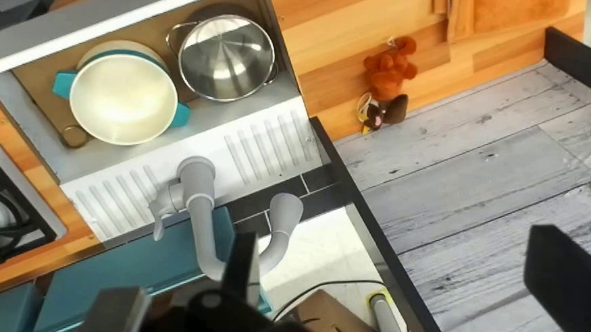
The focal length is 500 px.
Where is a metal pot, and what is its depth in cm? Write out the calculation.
Pixel: (227, 57)
Edge pixels: (179, 71), (273, 45)
Span in pixels = sqrt((273 - 179)**2 + (71 - 45)**2) = 98 px
Actual span ~ 12.4 cm
Distance from the camera = focal length * actual span / span in pixels = 500 * 12.4 / 98 = 63.3 cm
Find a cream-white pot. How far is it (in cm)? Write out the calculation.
Pixel: (123, 100)
Edge pixels: (93, 47), (143, 142)
Span in pixels = sqrt((143 - 93)**2 + (142 - 47)**2) = 107 px
Actual span ~ 13.0 cm
Distance from the camera = focal length * actual span / span in pixels = 500 * 13.0 / 107 = 60.7 cm
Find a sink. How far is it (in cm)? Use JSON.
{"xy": [118, 12], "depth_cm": 56.2}
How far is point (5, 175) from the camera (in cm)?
57.0
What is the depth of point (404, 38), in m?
0.611
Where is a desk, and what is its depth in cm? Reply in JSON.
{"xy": [342, 16], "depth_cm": 58.0}
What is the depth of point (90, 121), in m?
0.619
